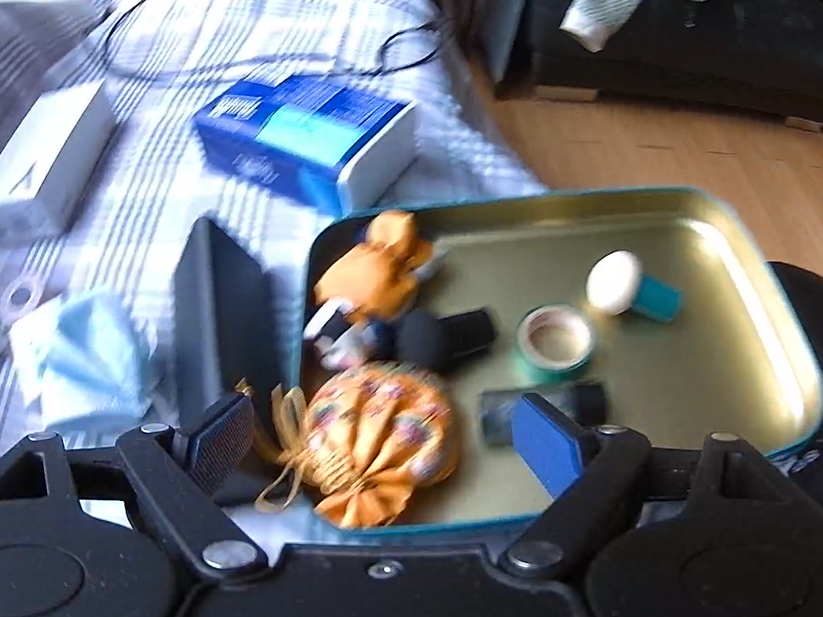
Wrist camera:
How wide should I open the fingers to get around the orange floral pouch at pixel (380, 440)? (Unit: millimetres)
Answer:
Something like 85 mm.
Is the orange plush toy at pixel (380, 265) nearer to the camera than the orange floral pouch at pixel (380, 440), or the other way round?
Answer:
The orange floral pouch is in front.
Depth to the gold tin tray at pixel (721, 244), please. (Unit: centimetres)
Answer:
Close to 31.9 cm.
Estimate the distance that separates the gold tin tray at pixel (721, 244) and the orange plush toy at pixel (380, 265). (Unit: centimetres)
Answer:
About 24.8 cm apart.
